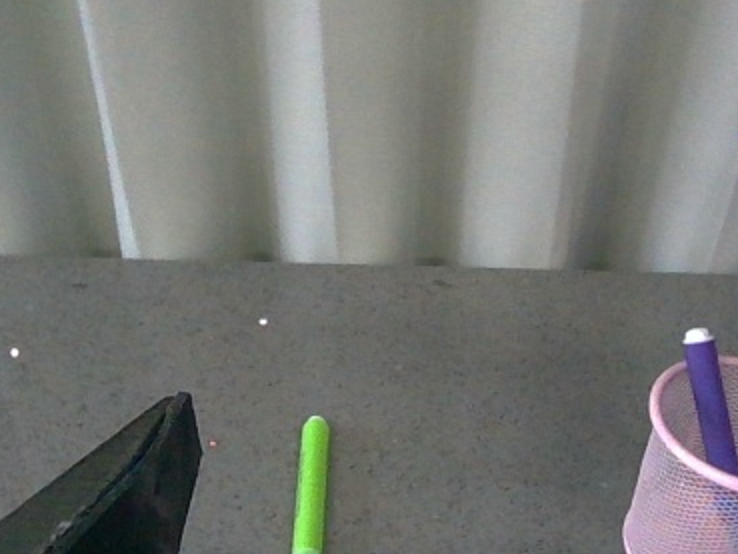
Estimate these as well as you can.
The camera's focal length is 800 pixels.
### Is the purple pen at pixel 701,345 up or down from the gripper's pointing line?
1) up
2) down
2) down

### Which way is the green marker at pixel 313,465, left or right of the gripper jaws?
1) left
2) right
1) left

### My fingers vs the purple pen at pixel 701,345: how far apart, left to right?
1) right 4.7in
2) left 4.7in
1) right 4.7in

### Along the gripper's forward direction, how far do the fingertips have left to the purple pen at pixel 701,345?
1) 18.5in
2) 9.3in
2) 9.3in

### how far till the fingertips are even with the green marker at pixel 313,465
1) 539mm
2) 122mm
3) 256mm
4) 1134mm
3) 256mm

